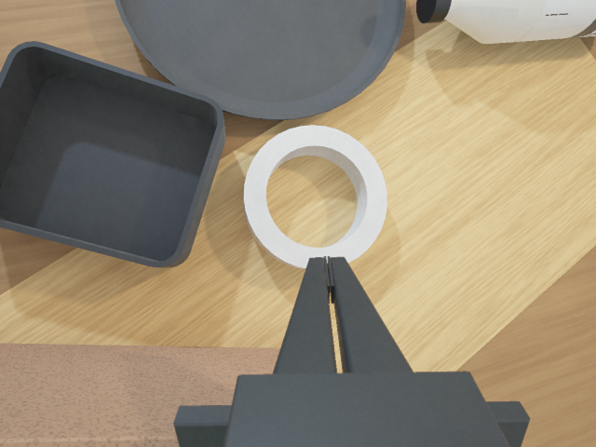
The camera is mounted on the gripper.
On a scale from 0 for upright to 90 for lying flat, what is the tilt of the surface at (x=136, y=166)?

90 degrees

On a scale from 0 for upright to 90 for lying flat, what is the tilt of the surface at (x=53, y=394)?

0 degrees

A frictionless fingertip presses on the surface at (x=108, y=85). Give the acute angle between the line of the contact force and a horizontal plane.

1 degree

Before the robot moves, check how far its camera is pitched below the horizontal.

78 degrees

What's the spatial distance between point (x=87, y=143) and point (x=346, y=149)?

19 cm

